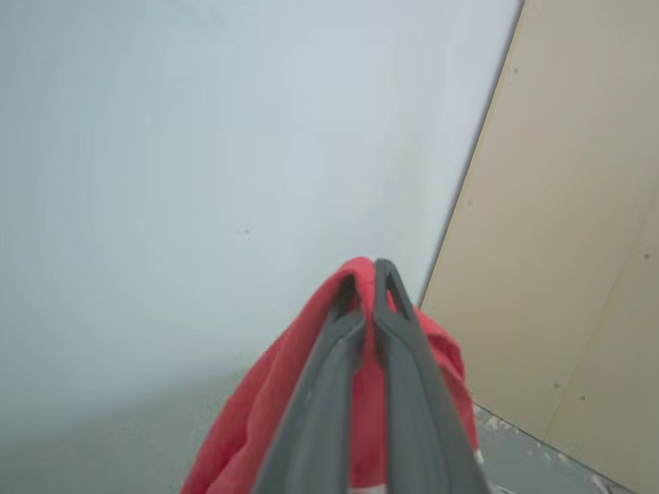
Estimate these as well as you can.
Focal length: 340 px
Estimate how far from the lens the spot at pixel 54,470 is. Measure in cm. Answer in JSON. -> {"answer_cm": 33}
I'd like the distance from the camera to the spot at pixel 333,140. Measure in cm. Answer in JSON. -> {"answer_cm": 72}
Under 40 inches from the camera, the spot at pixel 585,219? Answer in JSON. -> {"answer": true}
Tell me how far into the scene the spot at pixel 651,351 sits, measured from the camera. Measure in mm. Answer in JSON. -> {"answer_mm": 630}
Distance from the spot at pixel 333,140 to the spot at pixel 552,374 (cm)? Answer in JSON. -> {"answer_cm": 76}
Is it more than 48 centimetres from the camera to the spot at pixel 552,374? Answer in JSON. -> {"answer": true}
